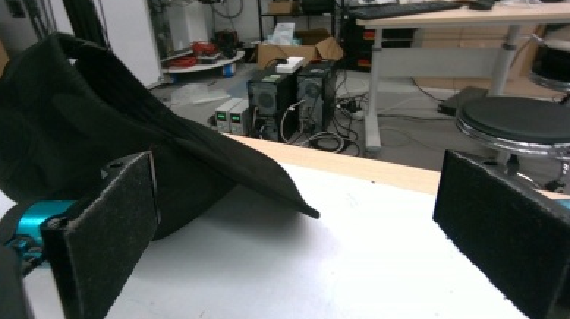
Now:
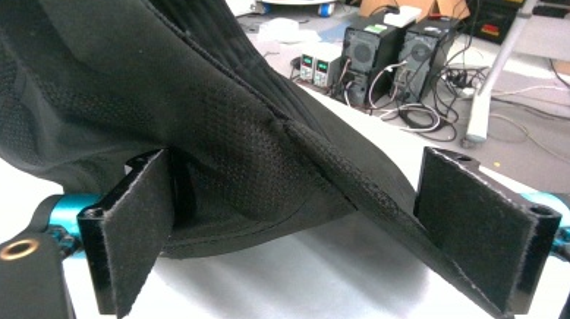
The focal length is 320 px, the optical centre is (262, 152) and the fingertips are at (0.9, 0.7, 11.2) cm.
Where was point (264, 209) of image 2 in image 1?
[175, 180]
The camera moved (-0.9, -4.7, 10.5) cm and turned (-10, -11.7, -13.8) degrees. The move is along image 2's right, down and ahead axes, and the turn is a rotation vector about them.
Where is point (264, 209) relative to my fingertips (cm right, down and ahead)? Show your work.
In image 1: (175, 180)
Lens distortion: small
Without the rotation = (175, 180) rotated by (10, 11.7, 13.8) degrees = (244, 111)
Shift in y = 111 − 209 = -98 px
Pixels from centre = 111 − 152 = -41 px
Depth = (focal length × move down − pixels from centre × move ahead) ÷ shift = (320 × (-4.7) − (-41) × 10.5) ÷ (-98) = (-1504 − (-430.5)) ÷ (-98) = -1073.5 ÷ (-98) = 11.0 cm
Right of the camera = (x − centre x) × depth ÷ focal length = (264 − 262) × 11.0 ÷ 320 = 0.1 cm
Down from the camera = (y − centre y) × depth ÷ focal length = (209 − 152) × 11.0 ÷ 320 = 2.0 cm
From the fingertips = (right, down, depth) − fingertips = (0.1, 2.0, 11.0) − (0.9, 0.7, 11.2) = (-0.8, 1.3, -0.2) cm
Between the fingers? maybe
